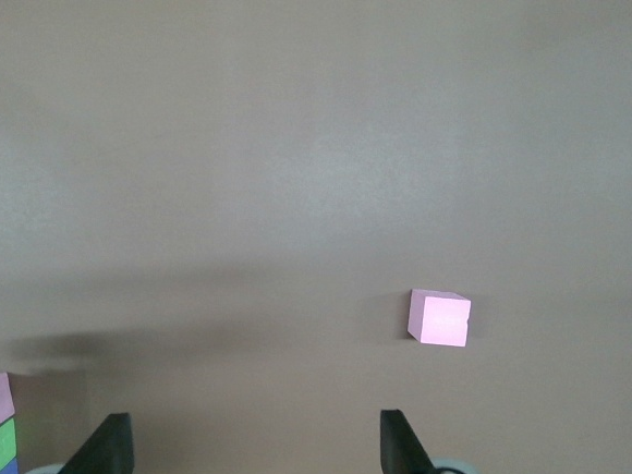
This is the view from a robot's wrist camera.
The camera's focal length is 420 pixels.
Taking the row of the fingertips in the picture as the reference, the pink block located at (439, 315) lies above it.
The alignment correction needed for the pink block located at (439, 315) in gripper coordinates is 8 in to the right and 2 in down.
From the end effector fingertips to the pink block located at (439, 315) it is 17 in.
